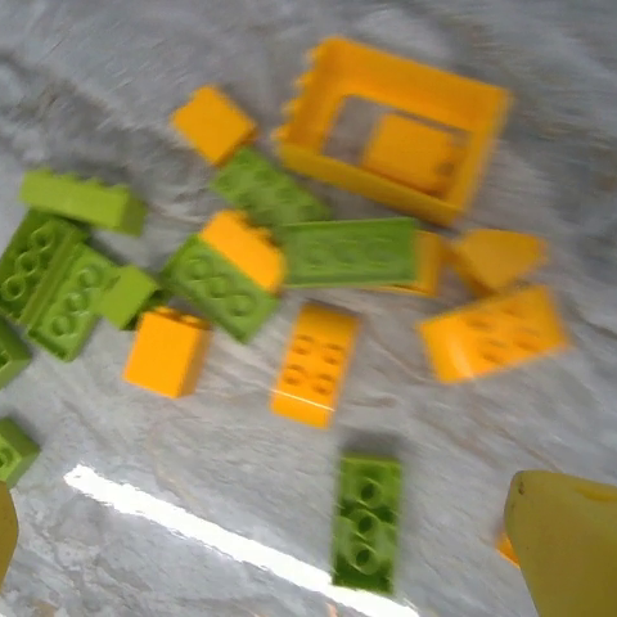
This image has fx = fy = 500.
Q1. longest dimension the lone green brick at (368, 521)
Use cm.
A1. 6.5 cm

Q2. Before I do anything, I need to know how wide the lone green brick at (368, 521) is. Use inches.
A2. 1.3 in

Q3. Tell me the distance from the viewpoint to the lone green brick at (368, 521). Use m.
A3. 0.250 m

